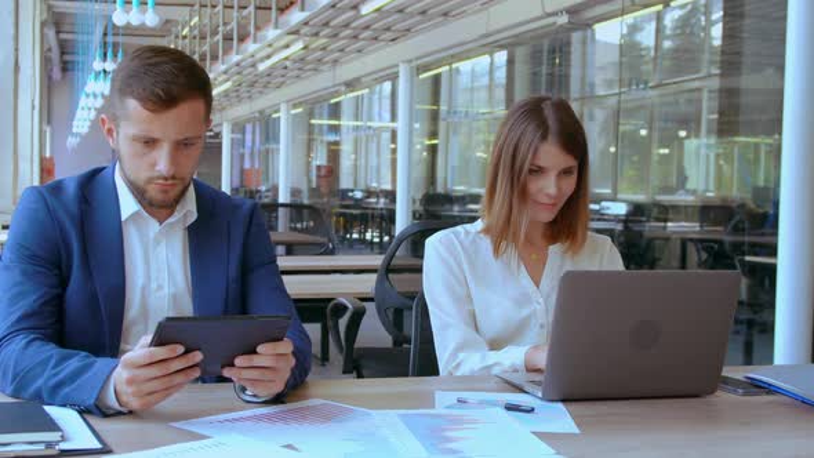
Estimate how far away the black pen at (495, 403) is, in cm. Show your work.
Edge pixels: (457, 398), (535, 410)
Actual size across the line of sight ≈ 15.9 cm
Size in the image = √((535 - 457)² + (410 - 398)²) = 79 px
Focal length ≈ 900 px
Depth = focal length · actual size / size in the image = 900 · 15.9 / 79 = 181.1 cm
